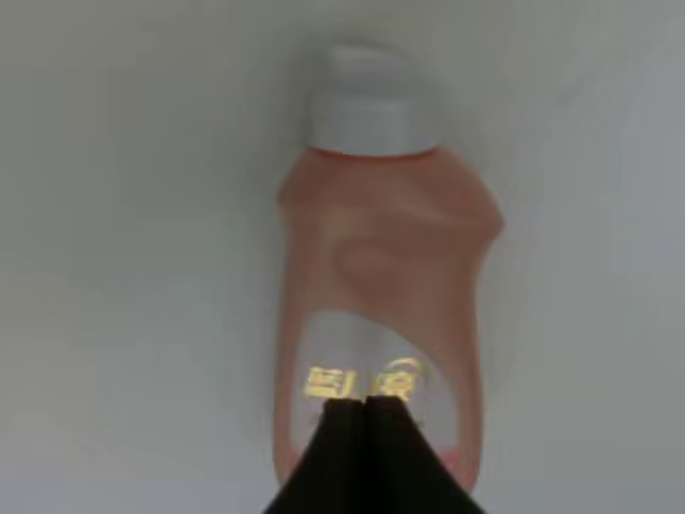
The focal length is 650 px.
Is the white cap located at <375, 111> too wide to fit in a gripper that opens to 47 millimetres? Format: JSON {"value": false}
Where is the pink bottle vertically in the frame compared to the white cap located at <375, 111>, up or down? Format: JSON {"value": "down"}
